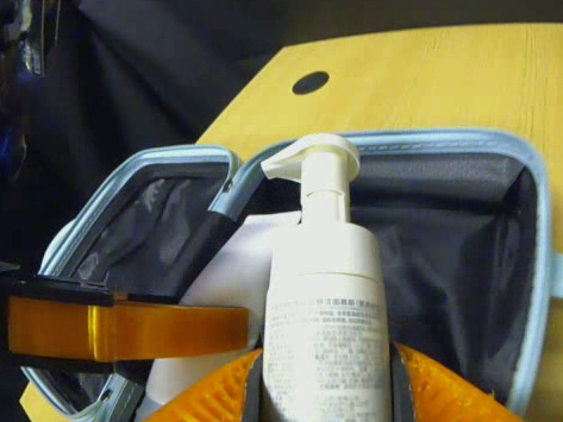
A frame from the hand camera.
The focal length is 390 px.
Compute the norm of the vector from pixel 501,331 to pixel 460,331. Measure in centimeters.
3.3
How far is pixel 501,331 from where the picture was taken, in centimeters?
17.4
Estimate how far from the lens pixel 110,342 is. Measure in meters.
0.140
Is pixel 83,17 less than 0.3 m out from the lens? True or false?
false
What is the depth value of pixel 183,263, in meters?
0.276
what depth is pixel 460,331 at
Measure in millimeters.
203
